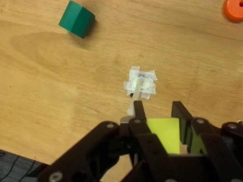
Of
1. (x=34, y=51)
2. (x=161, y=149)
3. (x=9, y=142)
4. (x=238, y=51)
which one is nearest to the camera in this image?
(x=161, y=149)

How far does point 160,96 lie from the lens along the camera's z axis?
0.912 ft

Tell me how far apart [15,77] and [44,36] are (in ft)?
0.282

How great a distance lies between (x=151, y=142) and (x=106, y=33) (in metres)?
0.221

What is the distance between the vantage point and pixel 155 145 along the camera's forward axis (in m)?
0.094

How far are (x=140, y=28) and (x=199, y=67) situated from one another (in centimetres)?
10.2

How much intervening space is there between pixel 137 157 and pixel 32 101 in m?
0.263

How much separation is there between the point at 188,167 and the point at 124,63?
8.31 inches

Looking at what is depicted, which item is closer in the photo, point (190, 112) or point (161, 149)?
point (161, 149)

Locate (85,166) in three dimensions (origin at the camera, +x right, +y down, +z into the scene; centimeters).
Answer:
(-1.7, 3.5, 8.7)

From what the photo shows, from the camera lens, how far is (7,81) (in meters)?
0.315

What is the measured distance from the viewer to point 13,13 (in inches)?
11.85

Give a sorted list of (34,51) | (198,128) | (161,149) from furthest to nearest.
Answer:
(34,51) > (198,128) > (161,149)

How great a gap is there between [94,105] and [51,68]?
92 millimetres

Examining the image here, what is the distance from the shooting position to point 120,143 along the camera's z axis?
0.388 feet

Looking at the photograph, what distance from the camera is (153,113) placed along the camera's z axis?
0.282 m

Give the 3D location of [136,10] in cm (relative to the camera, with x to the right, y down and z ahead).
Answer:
(2.2, -11.7, 27.1)

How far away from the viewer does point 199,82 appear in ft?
0.876

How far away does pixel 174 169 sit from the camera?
0.075 metres

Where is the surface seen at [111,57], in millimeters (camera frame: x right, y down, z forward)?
(-15, -51, 283)

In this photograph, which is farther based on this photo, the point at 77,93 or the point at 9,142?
the point at 9,142

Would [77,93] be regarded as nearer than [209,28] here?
No

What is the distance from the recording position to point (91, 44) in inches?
11.27
